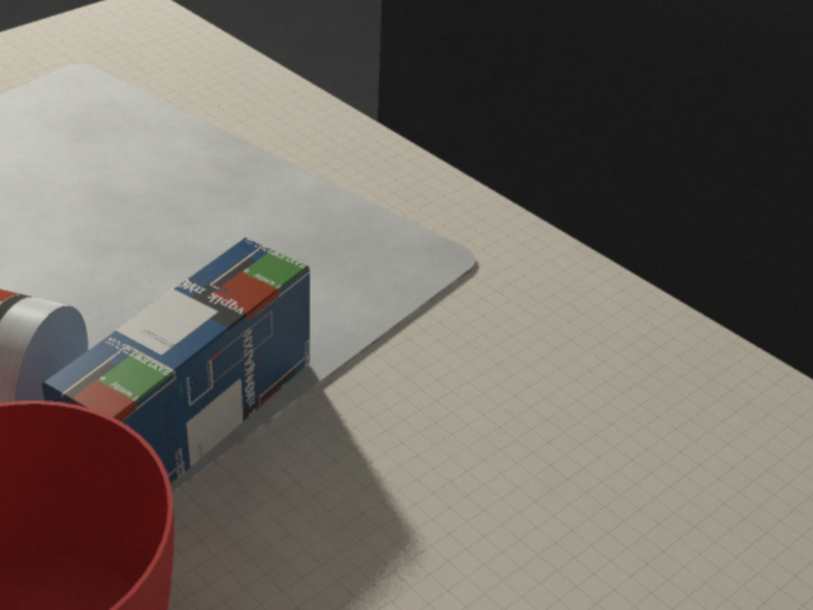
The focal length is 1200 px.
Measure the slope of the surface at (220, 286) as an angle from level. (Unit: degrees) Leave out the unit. 0
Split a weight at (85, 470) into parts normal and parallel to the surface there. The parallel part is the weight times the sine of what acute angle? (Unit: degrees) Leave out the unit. 83
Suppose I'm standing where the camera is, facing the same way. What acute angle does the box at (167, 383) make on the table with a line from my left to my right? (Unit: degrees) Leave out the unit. 56
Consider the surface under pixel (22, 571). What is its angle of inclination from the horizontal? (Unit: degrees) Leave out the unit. 0
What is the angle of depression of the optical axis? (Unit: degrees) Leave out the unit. 38
